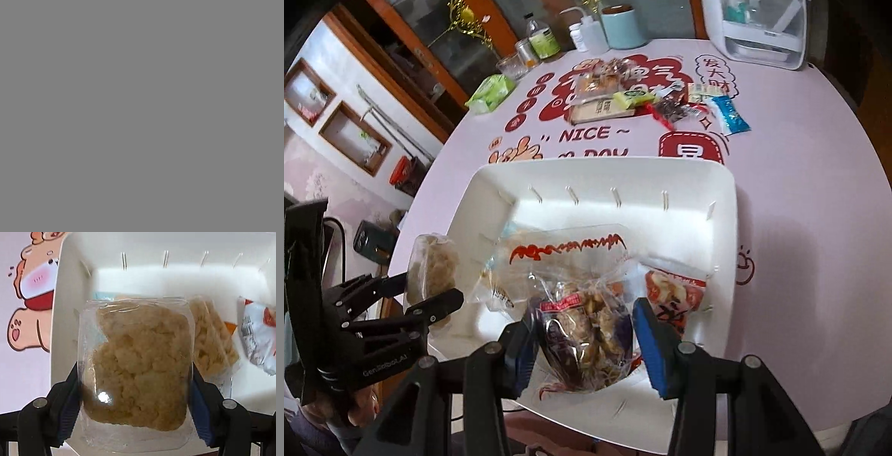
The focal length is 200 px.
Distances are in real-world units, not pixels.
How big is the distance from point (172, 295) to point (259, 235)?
0.516 ft

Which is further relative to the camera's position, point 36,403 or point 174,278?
point 174,278

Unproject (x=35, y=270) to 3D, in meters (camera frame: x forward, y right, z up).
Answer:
(0.276, -0.171, 0.117)

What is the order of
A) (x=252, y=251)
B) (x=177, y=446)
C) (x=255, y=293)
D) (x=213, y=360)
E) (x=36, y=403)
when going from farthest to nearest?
(x=255, y=293)
(x=252, y=251)
(x=213, y=360)
(x=177, y=446)
(x=36, y=403)

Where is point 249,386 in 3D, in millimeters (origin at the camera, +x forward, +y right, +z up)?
(241, 157, -65)

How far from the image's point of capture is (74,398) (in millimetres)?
91

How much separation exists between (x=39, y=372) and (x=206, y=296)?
0.260m

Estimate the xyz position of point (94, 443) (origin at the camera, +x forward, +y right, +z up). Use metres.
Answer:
(0.099, -0.024, -0.057)

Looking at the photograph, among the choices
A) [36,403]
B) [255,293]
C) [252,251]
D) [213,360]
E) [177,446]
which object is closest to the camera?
[36,403]

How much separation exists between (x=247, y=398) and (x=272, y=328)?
0.103m

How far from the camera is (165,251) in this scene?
0.242 meters

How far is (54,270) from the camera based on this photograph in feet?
0.905

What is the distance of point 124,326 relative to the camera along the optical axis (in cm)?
9.9

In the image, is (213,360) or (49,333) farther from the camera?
(49,333)

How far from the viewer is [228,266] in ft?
0.890

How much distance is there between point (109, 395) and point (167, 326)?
0.151 feet

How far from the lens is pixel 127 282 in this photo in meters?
0.269

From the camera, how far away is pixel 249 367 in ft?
0.807

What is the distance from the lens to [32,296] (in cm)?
26.8

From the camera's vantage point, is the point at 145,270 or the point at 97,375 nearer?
the point at 97,375

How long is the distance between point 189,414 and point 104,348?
0.057 m

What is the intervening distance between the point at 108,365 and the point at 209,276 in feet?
0.795

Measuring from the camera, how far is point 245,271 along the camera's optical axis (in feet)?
0.898
